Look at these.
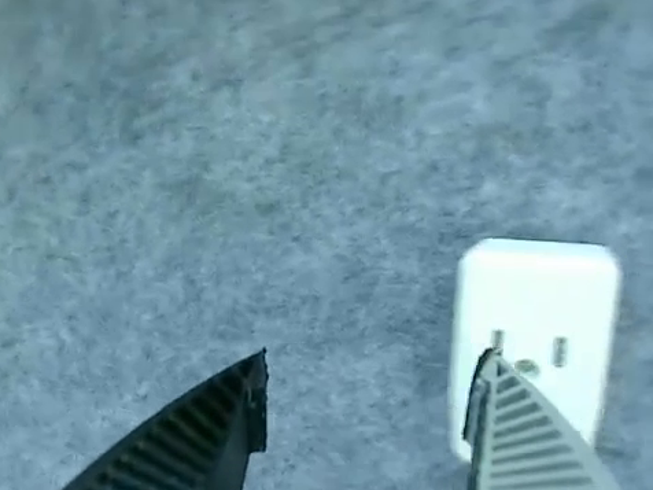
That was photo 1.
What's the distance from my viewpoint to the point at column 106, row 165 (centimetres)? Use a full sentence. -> From the viewpoint of this photo, the point at column 106, row 165 is 19.3 centimeters away.
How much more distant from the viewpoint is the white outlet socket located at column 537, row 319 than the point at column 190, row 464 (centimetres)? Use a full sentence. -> The range offset of the white outlet socket located at column 537, row 319 beyond the point at column 190, row 464 is 5.1 centimeters.
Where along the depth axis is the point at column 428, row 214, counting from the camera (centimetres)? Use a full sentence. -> Seen from the camera, the point at column 428, row 214 lies at a depth of 15.4 centimeters.
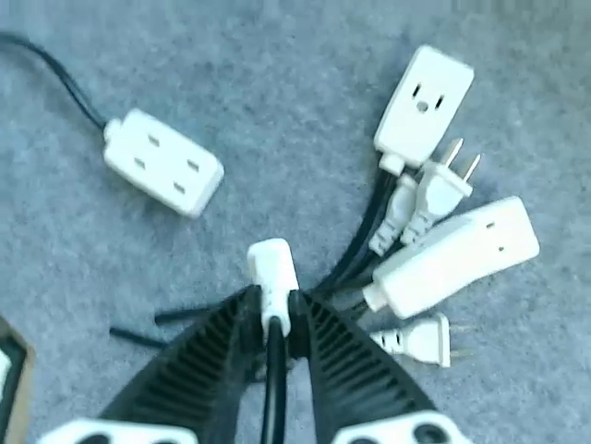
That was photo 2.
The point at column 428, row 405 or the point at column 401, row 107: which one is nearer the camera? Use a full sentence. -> Looking at the point at column 428, row 405 and the point at column 401, row 107, what sits nearer the lens is the point at column 428, row 405.
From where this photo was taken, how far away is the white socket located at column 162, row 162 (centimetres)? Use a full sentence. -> The scene depth at the white socket located at column 162, row 162 is 18.9 centimeters.
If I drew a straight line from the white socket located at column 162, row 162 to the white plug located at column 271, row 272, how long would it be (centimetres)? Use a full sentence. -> distance from the white socket located at column 162, row 162 to the white plug located at column 271, row 272 is roughly 8.8 centimeters
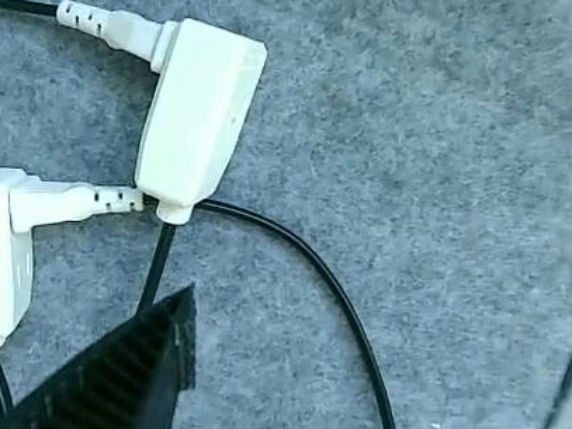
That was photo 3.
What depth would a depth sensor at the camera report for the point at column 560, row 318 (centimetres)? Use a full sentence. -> The point at column 560, row 318 is at a depth of 20.7 centimeters.
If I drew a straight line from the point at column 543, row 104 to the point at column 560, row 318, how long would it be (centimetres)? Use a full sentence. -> In the real scene, the point at column 543, row 104 and the point at column 560, row 318 are separated by 6.7 centimeters, point to point.
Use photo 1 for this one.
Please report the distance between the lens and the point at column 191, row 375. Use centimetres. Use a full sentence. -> From where the picture was taken, the point at column 191, row 375 is about 19.3 centimeters away.
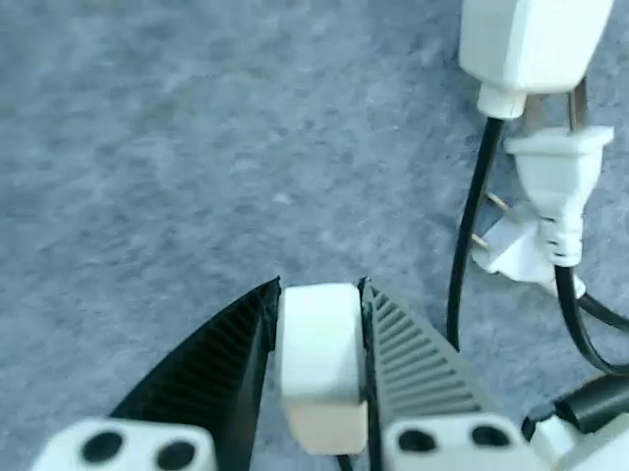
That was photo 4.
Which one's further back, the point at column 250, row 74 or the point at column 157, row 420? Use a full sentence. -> Seen from the camera, of the point at column 250, row 74 and the point at column 157, row 420 the further one is the point at column 250, row 74.
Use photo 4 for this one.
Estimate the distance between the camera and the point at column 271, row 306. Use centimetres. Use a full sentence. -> Looking through the camera, the point at column 271, row 306 is about 12.1 centimeters away.
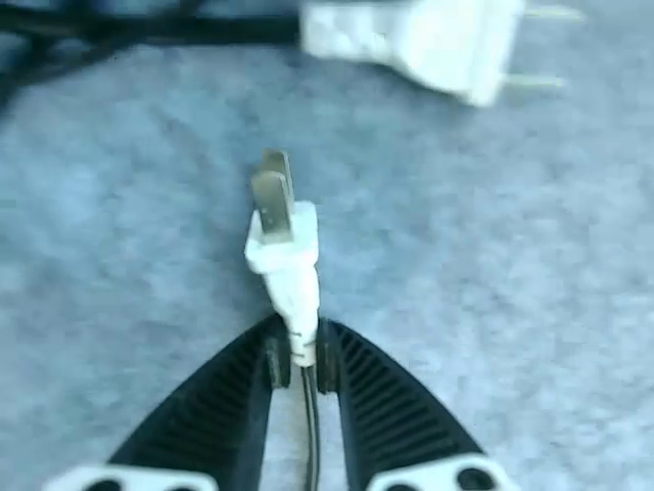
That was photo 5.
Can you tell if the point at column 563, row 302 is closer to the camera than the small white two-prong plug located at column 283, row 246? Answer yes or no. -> no
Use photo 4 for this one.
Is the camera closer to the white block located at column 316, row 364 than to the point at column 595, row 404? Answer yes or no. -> yes
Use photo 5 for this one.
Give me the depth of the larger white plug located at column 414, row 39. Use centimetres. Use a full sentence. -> The camera sees the larger white plug located at column 414, row 39 at a depth of 8.7 centimeters.
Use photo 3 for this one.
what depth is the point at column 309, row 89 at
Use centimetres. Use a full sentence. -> Judging by eye, the point at column 309, row 89 is 19.1 centimeters from the camera.
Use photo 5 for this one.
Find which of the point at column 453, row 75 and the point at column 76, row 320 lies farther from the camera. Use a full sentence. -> Of the point at column 453, row 75 and the point at column 76, row 320, the more remote from the camera is the point at column 76, row 320.
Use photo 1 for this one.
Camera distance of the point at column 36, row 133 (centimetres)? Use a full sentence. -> The camera is separated from the point at column 36, row 133 by 20.3 centimeters.
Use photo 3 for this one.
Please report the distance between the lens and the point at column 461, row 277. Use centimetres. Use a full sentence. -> The camera is separated from the point at column 461, row 277 by 20.4 centimeters.
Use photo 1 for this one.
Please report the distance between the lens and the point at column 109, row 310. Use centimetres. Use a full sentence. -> The distance from the camera to the point at column 109, row 310 is 20.3 centimeters.
